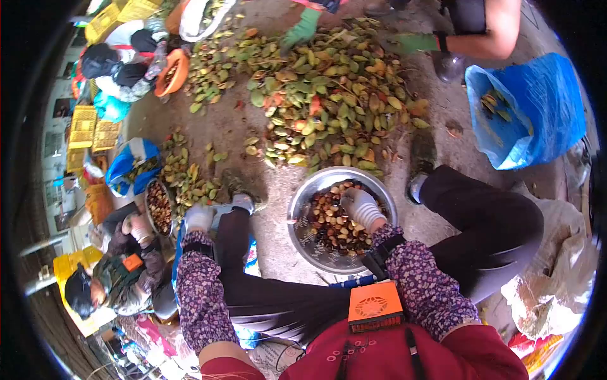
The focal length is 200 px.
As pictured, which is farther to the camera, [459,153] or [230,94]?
[230,94]

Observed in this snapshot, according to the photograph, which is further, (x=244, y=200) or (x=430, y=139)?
(x=244, y=200)

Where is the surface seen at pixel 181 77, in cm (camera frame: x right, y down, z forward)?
(-70.4, -66.8, 73.9)

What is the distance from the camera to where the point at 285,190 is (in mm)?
739

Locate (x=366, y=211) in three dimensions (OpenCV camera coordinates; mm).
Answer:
(124, 26, 404)

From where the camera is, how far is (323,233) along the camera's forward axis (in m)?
0.699

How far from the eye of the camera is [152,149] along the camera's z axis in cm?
87.5

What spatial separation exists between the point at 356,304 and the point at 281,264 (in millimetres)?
567

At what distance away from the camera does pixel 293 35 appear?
1.548 feet

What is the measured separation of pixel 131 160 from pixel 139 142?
0.115 m

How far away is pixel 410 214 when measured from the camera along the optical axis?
2.029ft

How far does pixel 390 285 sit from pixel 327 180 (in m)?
0.437

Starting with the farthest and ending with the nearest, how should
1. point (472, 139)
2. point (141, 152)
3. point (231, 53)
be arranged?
point (141, 152)
point (231, 53)
point (472, 139)

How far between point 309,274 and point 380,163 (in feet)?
1.725

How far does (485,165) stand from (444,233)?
12.14 inches

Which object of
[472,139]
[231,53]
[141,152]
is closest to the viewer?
[472,139]

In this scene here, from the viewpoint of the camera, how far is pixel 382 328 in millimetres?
232

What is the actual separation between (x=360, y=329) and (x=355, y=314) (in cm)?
3.0

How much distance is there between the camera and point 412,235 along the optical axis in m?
0.627

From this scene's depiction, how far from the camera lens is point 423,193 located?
0.485 metres

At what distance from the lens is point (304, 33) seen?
468mm

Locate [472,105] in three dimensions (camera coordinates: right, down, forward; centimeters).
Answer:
(59.5, -34.3, 45.4)

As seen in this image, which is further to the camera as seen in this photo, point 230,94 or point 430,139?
point 230,94
